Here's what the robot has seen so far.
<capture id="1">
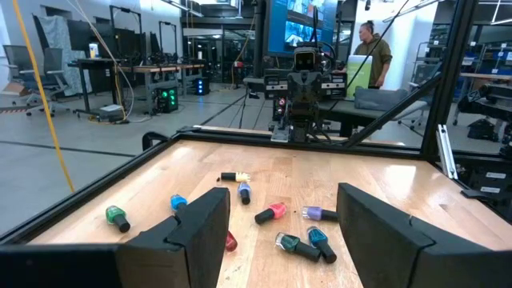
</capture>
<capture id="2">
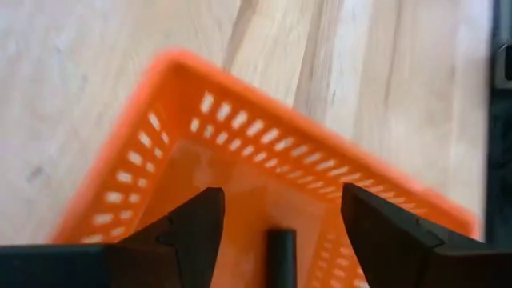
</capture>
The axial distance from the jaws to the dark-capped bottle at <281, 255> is 0.9cm.
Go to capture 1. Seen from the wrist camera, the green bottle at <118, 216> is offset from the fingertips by 21.9cm left.
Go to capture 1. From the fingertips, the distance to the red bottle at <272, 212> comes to 31.9cm.
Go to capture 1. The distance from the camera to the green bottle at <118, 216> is 38.1cm.
